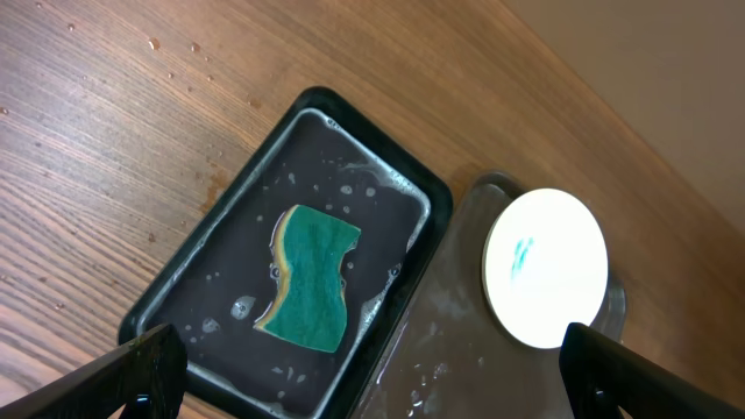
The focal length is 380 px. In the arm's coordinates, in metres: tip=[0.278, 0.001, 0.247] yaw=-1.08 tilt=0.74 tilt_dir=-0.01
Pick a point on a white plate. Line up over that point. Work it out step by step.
White plate: at (544, 249)
Going straight down, the gripper lands at: (251, 296)
Error right in the image: about 0.344 m
Error up in the image: about 0.052 m
Image right, in the arm's axes = (cos(yaw), sin(yaw)) = (cos(-1.08), sin(-1.08)) = (0.471, -0.882)
Image up, in the arm's axes = (-sin(yaw), cos(yaw)) = (0.882, 0.471)
Move = error right * image right + error up * image up = 0.344 * (0.471, -0.882) + 0.052 * (0.882, 0.471) = (0.208, -0.279) m
New position = tip + move = (0.278, 0.001) + (0.208, -0.279) = (0.486, -0.278) m
Distance to move = sqrt(0.208^2 + (-0.279)^2) = 0.348 m
Lined up before moving (within 0.02 m)? 0.348 >= 0.02, so no
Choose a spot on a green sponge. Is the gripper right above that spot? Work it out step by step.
Green sponge: at (304, 319)
Going straight down, the gripper lands at: (251, 296)
Error right in the image: about 0.047 m
Error up in the image: about -0.022 m
Image right, in the arm's axes = (cos(yaw), sin(yaw)) = (cos(-1.08), sin(-1.08)) = (0.471, -0.882)
Image up, in the arm's axes = (-sin(yaw), cos(yaw)) = (0.882, 0.471)
Move = error right * image right + error up * image up = 0.047 * (0.471, -0.882) + (-0.022) * (0.882, 0.471) = (0.003, -0.052) m
New position = tip + move = (0.278, 0.001) + (0.003, -0.052) = (0.281, -0.051) m
Distance to move = sqrt(0.003^2 + (-0.052)^2) = 0.052 m
Lined up (within 0.02 m)? 0.052 >= 0.02, so no
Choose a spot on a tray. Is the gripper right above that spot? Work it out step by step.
Tray: at (327, 164)
Going straight down, the gripper lands at: (251, 296)
Error right in the image: about 0.065 m
Error up in the image: about 0.126 m
Image right, in the arm's axes = (cos(yaw), sin(yaw)) = (cos(-1.08), sin(-1.08)) = (0.471, -0.882)
Image up, in the arm's axes = (-sin(yaw), cos(yaw)) = (0.882, 0.471)
Move = error right * image right + error up * image up = 0.065 * (0.471, -0.882) + 0.126 * (0.882, 0.471) = (0.142, 0.002) m
New position = tip + move = (0.278, 0.001) + (0.142, 0.002) = (0.420, 0.003) m
Distance to move = sqrt(0.142^2 + 0.002^2) = 0.142 m
Lined up (within 0.02 m)? 0.142 >= 0.02, so no
